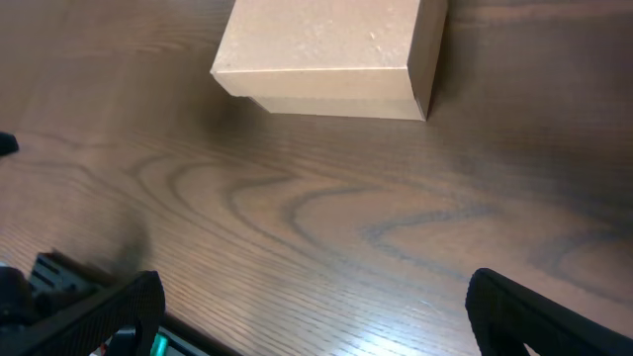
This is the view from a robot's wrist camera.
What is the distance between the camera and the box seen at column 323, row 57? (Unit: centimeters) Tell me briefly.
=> Somewhere near 25.9 centimetres.
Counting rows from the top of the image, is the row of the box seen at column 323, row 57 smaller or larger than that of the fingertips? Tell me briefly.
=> The row number is smaller for the box seen at column 323, row 57.
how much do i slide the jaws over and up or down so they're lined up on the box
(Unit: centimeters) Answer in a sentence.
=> Adjust 0.7 centimetres right and 5.1 centimetres up.
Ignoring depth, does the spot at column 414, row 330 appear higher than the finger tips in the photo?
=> No.
